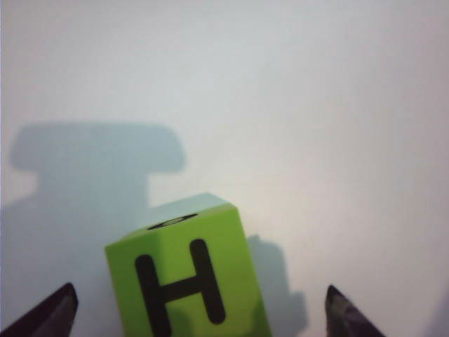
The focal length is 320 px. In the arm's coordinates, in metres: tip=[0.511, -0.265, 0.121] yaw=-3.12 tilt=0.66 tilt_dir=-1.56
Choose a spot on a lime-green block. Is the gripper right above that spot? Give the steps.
Lime-green block: at (187, 279)
Where the gripper would land: (203, 283)
Gap right in the picture: about -0.006 m
Gap up in the picture: about 0.001 m
Picture right, in the arm's axes = (cos(yaw), sin(yaw)) = (cos(-3.12), sin(-3.12)) = (-1.000, -0.022)
Picture up, in the arm's axes = (-sin(yaw), cos(yaw)) = (0.022, -1.000)
Move = gap right * picture right + gap up * picture up = -0.006 * (-1.000, -0.022) + 0.001 * (0.022, -1.000) = (0.006, -0.001) m
Goal = tip + move = (0.511, -0.265) + (0.006, -0.001) = (0.517, -0.266) m
Distance to move = sqrt(0.006^2 + (-0.001)^2) = 0.006 m
Lined up (within 0.02 m)? 0.006 < 0.02, so yes
